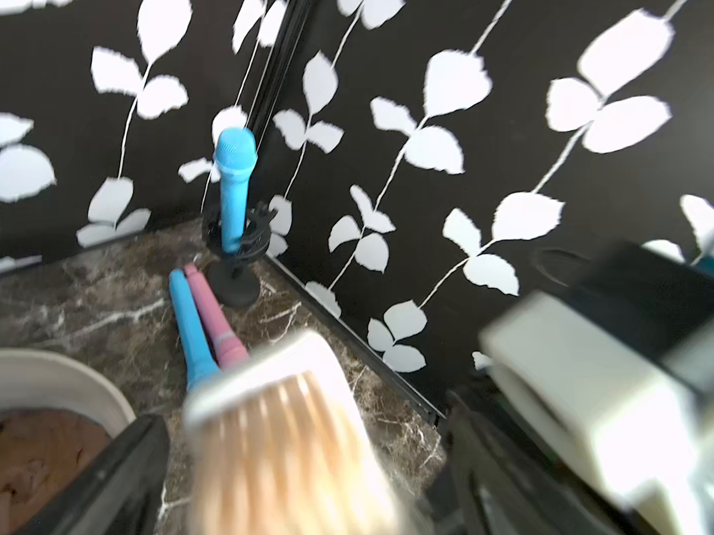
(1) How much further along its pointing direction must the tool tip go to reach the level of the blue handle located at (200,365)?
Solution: 28.4 cm.
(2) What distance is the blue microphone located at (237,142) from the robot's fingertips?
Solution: 33.0 cm.
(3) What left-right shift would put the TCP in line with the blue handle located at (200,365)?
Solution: Left: 15.0 cm.
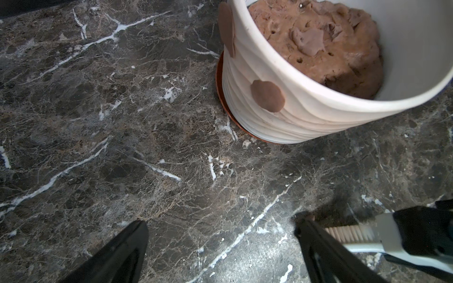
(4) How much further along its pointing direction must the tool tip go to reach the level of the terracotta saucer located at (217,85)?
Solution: 21.4 cm.
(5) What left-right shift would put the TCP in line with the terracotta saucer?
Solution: Left: 0.8 cm.
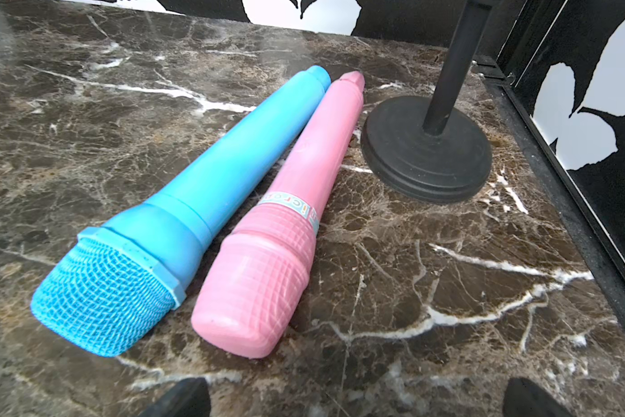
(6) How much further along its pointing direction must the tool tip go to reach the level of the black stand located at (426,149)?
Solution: 17.1 cm.
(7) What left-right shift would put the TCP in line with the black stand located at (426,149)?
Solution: Right: 5.6 cm.
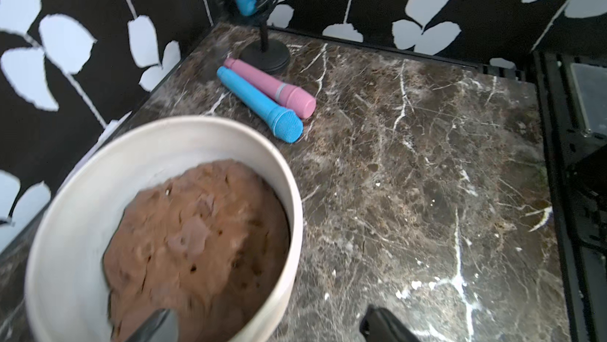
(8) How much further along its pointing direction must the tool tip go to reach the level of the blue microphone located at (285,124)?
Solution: 34.3 cm.
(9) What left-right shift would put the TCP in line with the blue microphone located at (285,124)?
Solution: Right: 2.4 cm.
